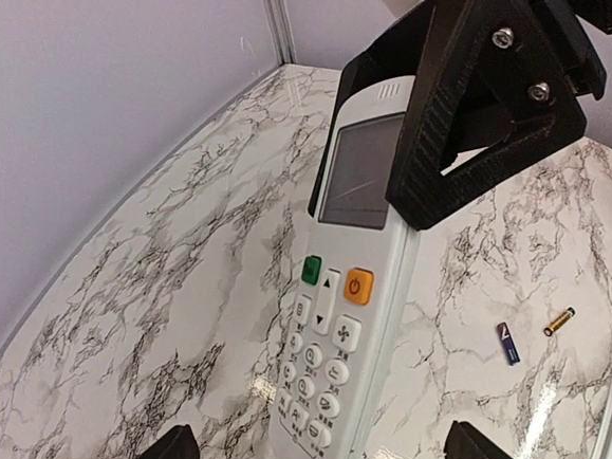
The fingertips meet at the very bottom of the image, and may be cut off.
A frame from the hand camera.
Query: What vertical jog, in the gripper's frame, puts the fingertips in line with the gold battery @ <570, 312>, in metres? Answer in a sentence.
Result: In the tool frame, the vertical correction needed to align with the gold battery @ <570, 312> is 0.086 m down.
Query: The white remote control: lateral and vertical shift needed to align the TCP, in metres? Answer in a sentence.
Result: Jog 0.011 m right and 0.044 m up.
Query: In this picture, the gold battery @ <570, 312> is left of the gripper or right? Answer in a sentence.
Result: Pretty sure it's right.
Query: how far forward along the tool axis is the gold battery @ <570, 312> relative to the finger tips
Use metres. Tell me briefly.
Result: 0.194 m or so.
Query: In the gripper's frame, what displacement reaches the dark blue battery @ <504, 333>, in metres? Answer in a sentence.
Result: Move the gripper 0.179 m right, 0.103 m down and 0.191 m forward.
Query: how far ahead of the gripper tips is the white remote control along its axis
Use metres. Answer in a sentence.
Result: It's 0.029 m.
